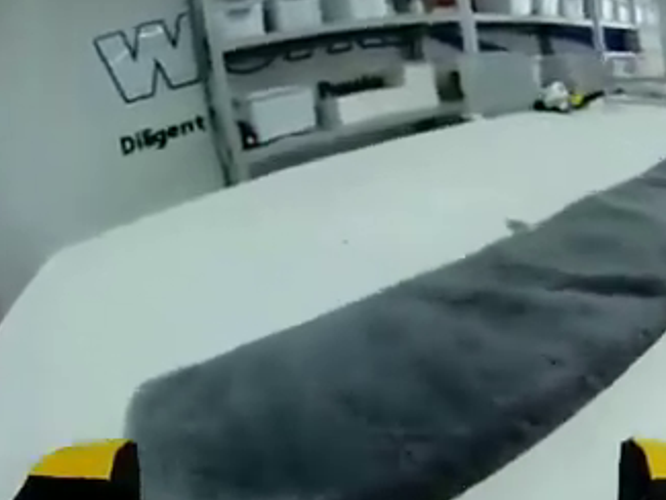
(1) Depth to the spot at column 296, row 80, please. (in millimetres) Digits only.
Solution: 2641
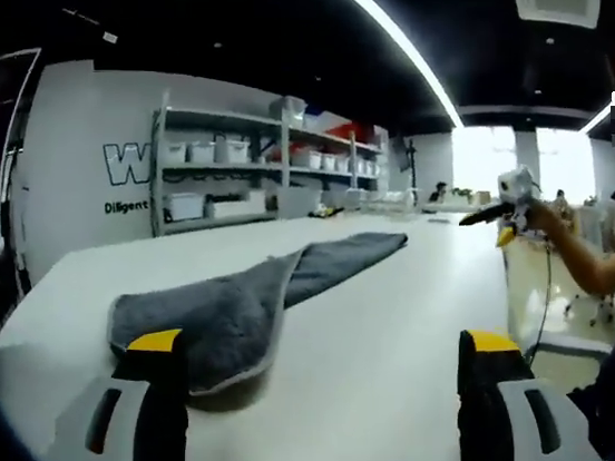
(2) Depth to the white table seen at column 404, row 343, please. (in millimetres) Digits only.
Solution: 205
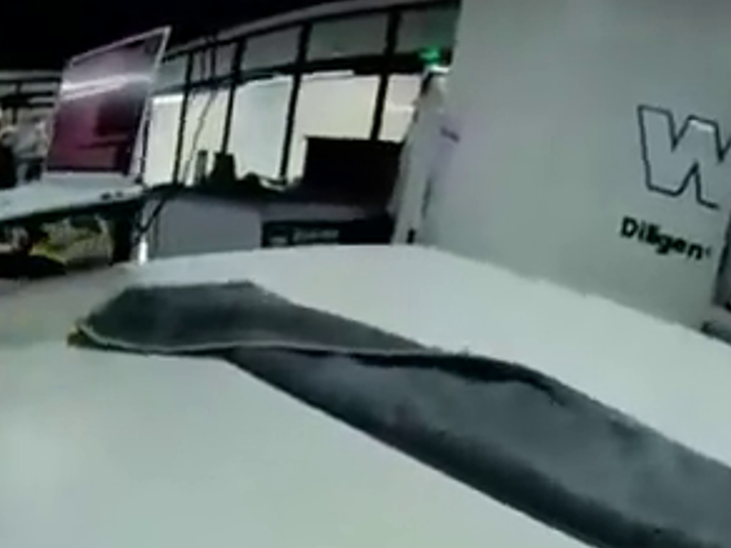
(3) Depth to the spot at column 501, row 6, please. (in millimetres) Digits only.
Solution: 2831
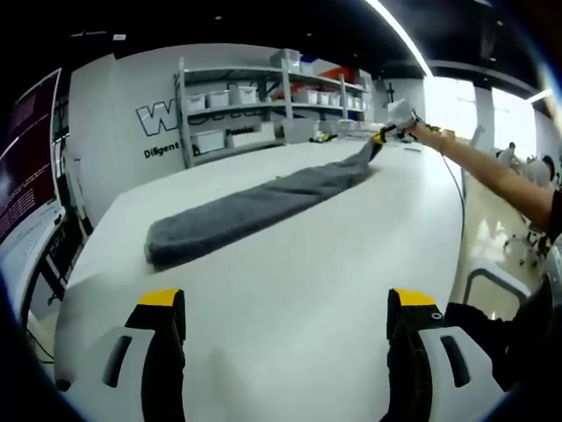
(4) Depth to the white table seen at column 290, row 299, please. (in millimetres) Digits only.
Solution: 171
